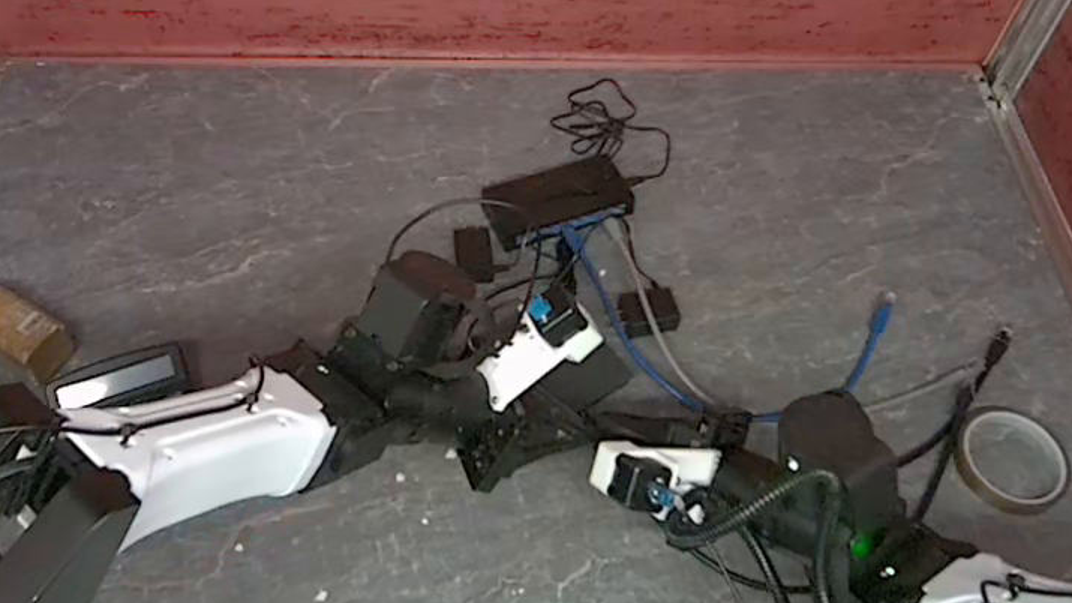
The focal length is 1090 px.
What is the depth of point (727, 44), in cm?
125.4
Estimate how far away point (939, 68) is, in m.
1.257
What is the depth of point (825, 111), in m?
1.215
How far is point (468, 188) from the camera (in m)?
1.135
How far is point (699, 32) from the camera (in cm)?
124.6
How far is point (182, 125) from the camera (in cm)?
118.3
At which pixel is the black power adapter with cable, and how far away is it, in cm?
(597, 114), 119.2 cm
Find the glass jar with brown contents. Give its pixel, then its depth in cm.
(26, 336), 95.5 cm
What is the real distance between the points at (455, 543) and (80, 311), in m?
0.418
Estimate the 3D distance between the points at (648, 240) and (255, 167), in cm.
41.7
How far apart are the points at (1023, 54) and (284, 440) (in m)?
1.035
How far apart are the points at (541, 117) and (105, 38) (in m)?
0.507
